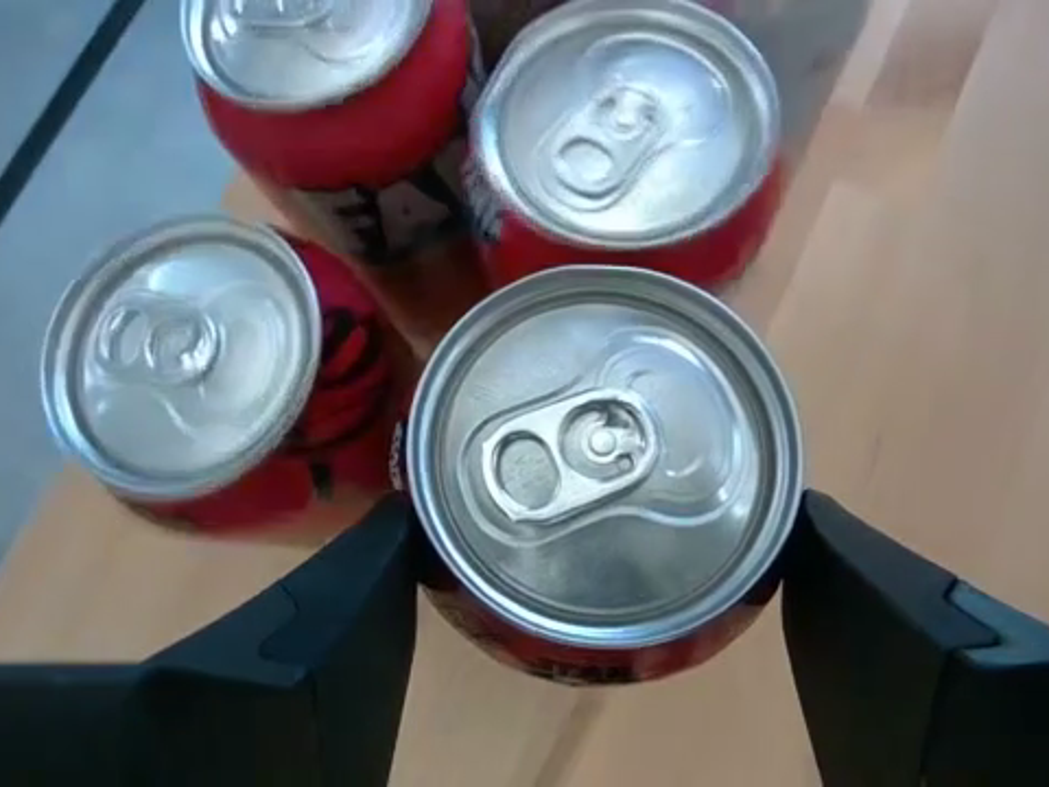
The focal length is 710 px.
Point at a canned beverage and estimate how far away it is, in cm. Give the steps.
Pixel: (226, 385)
Opposite edges: (192, 528), (256, 228)
Size in pixels = sqrt((256 - 192)^2 + (528 - 228)^2) = 307 px
Actual size: about 5.9 cm
Depth = focal length * actual size / size in pixels = 710 * 5.9 / 307 = 13.6 cm
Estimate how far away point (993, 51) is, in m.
0.419
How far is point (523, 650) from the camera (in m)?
0.096
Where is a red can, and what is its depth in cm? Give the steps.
Pixel: (623, 173)
Opposite edges: (473, 141), (777, 145)
Size in pixels = sqrt((777 - 473)^2 + (145 - 141)^2) = 304 px
Actual size: about 5.6 cm
Depth = focal length * actual size / size in pixels = 710 * 5.6 / 304 = 13.1 cm
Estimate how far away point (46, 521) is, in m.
0.266
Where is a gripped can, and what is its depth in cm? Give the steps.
Pixel: (599, 440)
Opposite edges: (598, 267), (598, 683)
Size in pixels = 683 - 267 = 416 px
Actual size: about 5.9 cm
Depth = focal length * actual size / size in pixels = 710 * 5.9 / 416 = 10.1 cm
